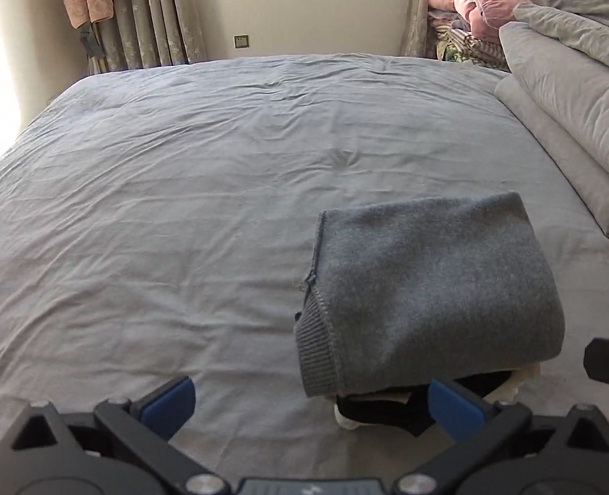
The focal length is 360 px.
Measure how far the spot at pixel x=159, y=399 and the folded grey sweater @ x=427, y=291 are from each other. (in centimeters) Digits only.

18.3

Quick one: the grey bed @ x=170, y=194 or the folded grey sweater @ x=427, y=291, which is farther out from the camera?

grey bed

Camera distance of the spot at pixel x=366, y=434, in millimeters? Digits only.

281

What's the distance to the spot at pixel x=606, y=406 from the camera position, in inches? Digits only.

10.3

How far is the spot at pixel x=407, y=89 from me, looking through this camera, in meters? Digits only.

0.835

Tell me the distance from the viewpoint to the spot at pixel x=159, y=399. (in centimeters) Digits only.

10.5

